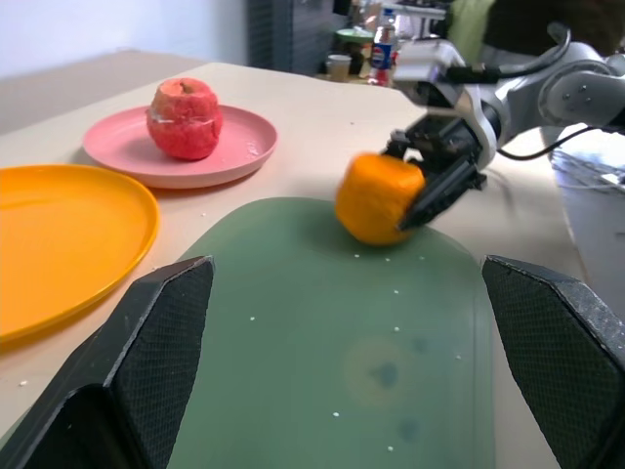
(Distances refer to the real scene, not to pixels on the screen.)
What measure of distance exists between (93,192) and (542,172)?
0.466 m

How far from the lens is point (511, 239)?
1.054ft

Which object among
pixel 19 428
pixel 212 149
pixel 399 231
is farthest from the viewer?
pixel 212 149

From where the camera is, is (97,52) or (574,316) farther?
(97,52)

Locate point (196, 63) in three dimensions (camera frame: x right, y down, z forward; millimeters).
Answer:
(-227, -342, 757)

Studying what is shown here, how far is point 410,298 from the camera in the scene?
256 millimetres

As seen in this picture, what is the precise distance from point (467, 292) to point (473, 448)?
110 mm

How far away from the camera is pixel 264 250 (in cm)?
28.7

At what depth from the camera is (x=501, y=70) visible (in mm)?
271

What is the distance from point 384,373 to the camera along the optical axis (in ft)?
0.685

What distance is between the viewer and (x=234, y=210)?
12.95 inches

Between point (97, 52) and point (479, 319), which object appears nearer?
point (479, 319)

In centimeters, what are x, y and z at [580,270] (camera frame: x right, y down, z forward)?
(21.0, 2.6, 29.9)

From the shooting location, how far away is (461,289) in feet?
0.869

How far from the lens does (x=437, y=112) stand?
0.980 ft

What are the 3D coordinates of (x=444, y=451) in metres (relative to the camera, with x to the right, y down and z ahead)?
(0.061, 0.099, 0.176)

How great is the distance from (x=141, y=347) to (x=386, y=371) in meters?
0.172

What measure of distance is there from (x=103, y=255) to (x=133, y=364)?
23.8cm

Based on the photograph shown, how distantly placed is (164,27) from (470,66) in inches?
32.03

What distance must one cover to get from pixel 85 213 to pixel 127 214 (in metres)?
0.035

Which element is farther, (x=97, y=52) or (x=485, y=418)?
(x=97, y=52)

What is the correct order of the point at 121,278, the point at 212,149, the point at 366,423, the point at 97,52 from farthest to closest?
the point at 97,52 → the point at 212,149 → the point at 121,278 → the point at 366,423

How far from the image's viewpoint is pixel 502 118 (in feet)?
1.016
